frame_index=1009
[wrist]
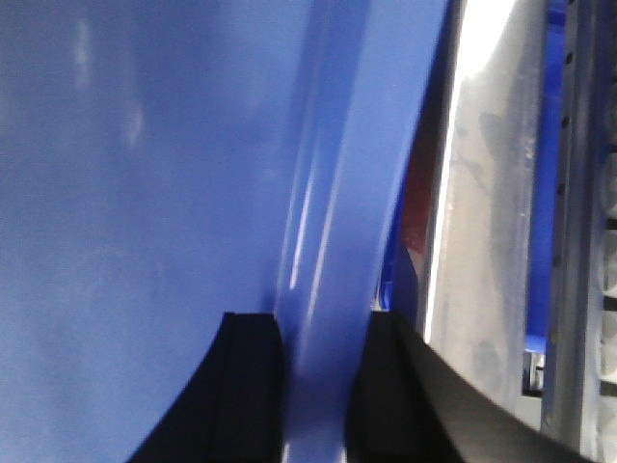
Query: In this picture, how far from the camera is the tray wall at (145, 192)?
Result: 162 mm, roughly.
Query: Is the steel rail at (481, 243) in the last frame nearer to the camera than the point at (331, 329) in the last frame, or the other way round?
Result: Should be the point at (331, 329) in the last frame.
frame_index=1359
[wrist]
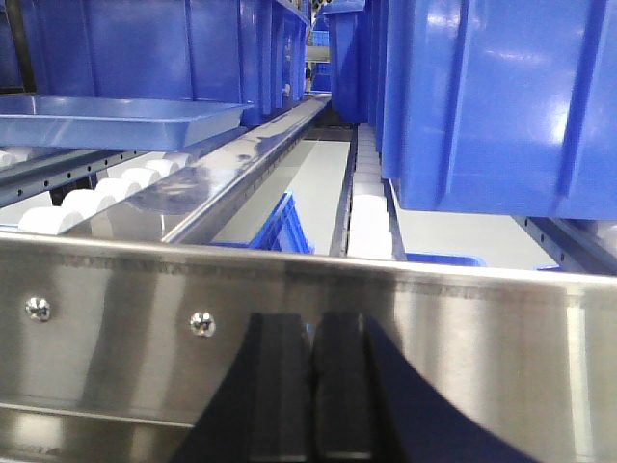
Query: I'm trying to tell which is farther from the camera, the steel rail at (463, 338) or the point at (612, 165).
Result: I'd go with the point at (612, 165).
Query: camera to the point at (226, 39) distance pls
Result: It's 614 mm away.
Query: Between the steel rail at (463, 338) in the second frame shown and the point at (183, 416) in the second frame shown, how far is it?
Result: Best guess: 114 mm.
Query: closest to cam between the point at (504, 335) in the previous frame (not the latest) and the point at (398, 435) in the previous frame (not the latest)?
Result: That would be the point at (398, 435) in the previous frame (not the latest).
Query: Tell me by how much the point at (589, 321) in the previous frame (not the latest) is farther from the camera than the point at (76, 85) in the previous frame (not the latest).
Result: Estimated 61 mm.
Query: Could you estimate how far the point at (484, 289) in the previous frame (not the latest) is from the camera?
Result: Around 187 mm.
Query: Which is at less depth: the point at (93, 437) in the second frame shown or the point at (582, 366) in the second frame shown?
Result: Pretty sure it's the point at (582, 366) in the second frame shown.
